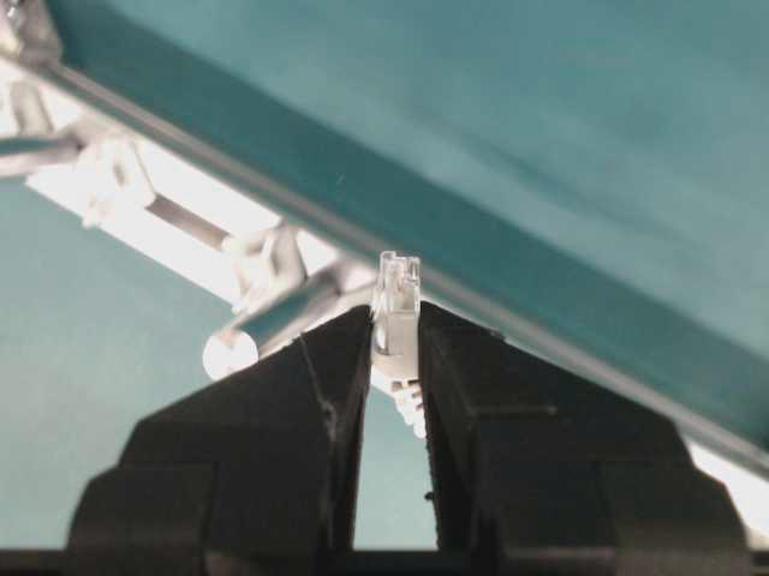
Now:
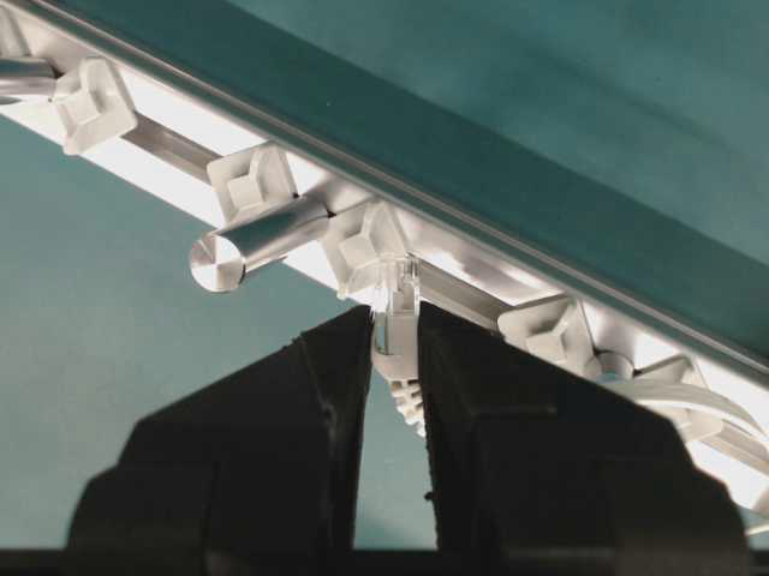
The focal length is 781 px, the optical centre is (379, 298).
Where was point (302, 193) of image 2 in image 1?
[312, 274]
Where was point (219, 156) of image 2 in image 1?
[233, 235]
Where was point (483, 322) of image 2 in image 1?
hidden
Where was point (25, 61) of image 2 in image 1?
[49, 138]
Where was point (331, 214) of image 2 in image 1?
[341, 293]
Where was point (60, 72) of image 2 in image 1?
[81, 145]
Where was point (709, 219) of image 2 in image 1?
[706, 305]
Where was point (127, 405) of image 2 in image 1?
hidden
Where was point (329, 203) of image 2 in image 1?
[340, 283]
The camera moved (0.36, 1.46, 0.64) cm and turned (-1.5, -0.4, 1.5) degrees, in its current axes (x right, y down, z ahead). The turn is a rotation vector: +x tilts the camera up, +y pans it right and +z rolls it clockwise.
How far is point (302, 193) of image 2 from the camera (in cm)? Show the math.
Same point in image 1: (312, 274)
Lens distortion: small
Without the rotation = (312, 274) rotated by (1.5, 0.4, -1.5) degrees = (317, 255)
Shift in y = 255 - 193 = 62 px
Pixels from centre = 255 - 298 = -43 px
Depth = (focal length * move down - pixels from centre * move ahead) / shift = (781 * 1.46 - (-43) * 0.64) / 62 = (1140.26 - (-27.52)) / 62 = 1167.78 / 62 = 18.8 cm
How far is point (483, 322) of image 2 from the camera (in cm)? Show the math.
Same point in image 1: hidden, so can't triangulate
Estimated depth: about 19.5 cm
